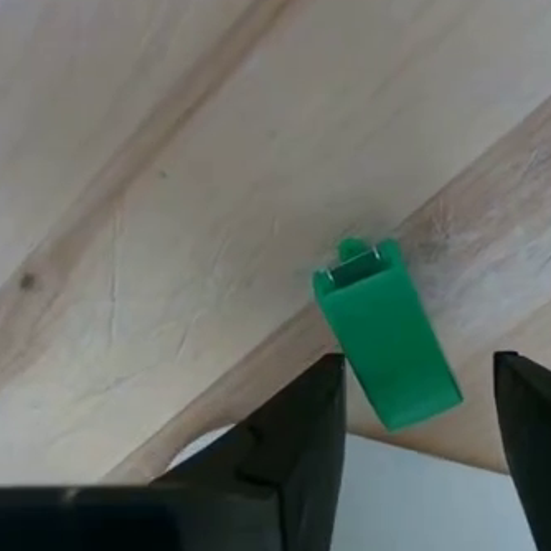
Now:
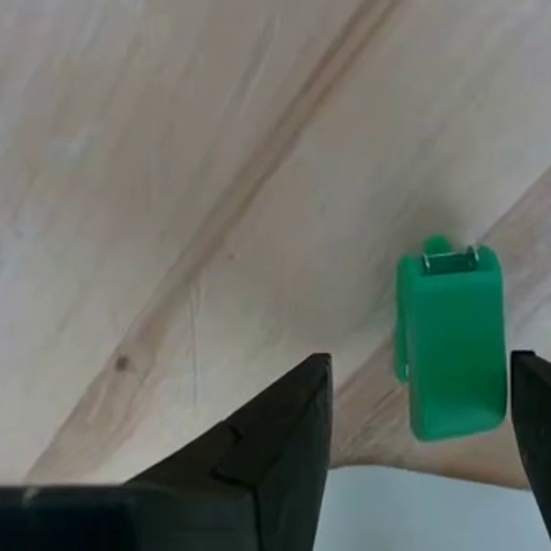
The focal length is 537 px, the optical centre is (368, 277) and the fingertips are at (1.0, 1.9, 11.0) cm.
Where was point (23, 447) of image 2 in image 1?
out of view
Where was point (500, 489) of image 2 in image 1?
[439, 460]
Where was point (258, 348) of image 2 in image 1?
[186, 281]
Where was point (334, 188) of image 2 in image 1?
[283, 117]
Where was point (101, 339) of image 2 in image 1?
[4, 252]
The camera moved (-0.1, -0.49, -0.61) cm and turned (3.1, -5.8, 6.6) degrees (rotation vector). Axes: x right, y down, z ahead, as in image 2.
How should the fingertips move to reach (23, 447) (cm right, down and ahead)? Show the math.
Same point in image 1: out of view, so can't triangulate
Estimated depth: about 12.0 cm
Right of the camera = (x - centre x) * depth / focal length = (23 - 368) * 12.0 / 537 = -7.7 cm
Down from the camera = (y - centre y) * depth / focal length = (447 - 277) * 12.0 / 537 = 3.8 cm
Offset = (right, down, depth) - fingertips = (-7.7, 3.8, 12.0) - (1.0, 1.9, 11.0) = (-8.7, 1.9, 1.0) cm
Between the fingers? no
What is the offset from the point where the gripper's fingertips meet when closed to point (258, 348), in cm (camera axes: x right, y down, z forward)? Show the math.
Same point in image 1: (186, 281)
Lens distortion: small
With the camera's turn undone = (186, 281) rotated by (-3.1, 5.8, -6.6) degrees = (248, 327)
Parallax in y = 327 - 348 = -21 px
Pixels from centre = 327 - 277 = 50 px
Depth = (focal length * move down - pixels from centre * move ahead) / parallax = (537 * (-0.49) - 50 * (-0.61)) / (-21) = (-263.13 - (-30.5)) / (-21) = -232.63 / (-21) = 11.1 cm
Right of the camera = (x - centre x) * depth / focal length = (258 - 368) * 11.1 / 537 = -2.3 cm
Down from the camera = (y - centre y) * depth / focal length = (348 - 277) * 11.1 / 537 = 1.5 cm
Offset = (right, down, depth) - fingertips = (-2.3, 1.5, 11.1) - (1.0, 1.9, 11.0) = (-3.3, -0.4, 0.1) cm
Between the fingers? maybe
